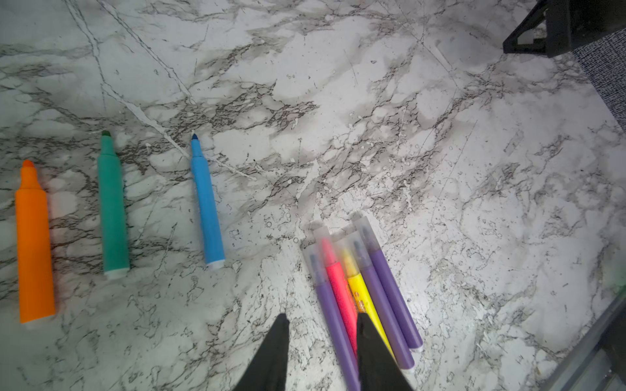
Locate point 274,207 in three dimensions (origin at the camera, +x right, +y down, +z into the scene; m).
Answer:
(-0.046, 0.008, 0.222)

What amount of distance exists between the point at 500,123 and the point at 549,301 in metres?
0.236

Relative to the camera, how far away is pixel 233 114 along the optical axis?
236mm

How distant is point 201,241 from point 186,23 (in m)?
0.234

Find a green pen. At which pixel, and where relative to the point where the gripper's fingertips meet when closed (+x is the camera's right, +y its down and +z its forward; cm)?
(112,210), offset (-17.0, -4.2, 8.3)

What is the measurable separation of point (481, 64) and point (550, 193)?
0.708 ft

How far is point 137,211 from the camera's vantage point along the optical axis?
193mm

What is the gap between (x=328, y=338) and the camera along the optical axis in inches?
8.06

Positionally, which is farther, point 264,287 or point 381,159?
point 381,159

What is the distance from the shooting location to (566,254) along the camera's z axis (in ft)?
0.984

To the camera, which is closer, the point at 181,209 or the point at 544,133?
the point at 181,209

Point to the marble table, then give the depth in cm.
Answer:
(440,135), 29.8 cm

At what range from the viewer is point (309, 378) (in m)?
0.193

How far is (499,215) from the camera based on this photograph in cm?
28.8

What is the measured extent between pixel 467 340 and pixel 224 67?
1.274 ft

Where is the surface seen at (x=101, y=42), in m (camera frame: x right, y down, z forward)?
(-0.222, -0.149, 0.222)

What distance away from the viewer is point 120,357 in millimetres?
167

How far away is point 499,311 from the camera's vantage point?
0.831 feet

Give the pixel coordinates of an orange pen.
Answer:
(34,244)

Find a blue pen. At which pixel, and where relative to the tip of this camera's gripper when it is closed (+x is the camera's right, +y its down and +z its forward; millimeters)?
(206,203), offset (-102, -47, 101)

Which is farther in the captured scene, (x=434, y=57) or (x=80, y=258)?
(x=434, y=57)
